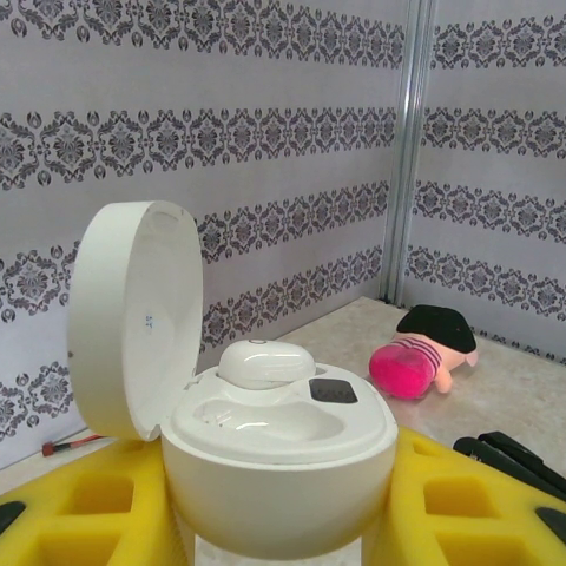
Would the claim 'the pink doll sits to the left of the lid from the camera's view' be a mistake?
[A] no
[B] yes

[B] yes

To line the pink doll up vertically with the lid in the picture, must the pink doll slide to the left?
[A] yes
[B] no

[A] yes

